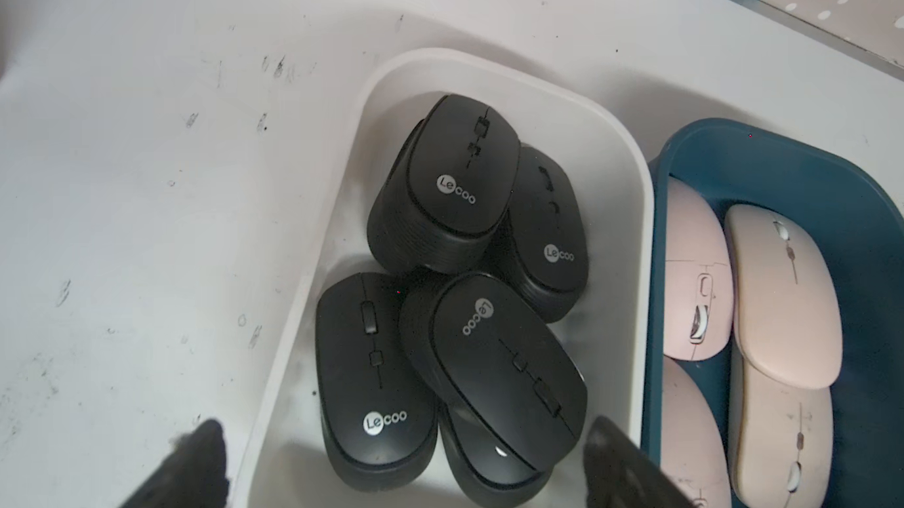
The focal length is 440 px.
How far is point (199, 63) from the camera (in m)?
0.277
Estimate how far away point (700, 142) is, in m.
0.262
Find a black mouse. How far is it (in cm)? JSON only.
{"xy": [376, 400], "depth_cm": 21.0}
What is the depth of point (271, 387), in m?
0.175
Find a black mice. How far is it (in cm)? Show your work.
Pixel: (437, 209)
Endpoints: (393, 166), (501, 219)
Size in the image = √((501 − 393)² + (219 − 166)²) = 120 px
Real size ≈ 5.8 cm
Distance from the camera = focal length × real size ÷ size in the image = 440 × 5.8 ÷ 120 = 21.3 cm
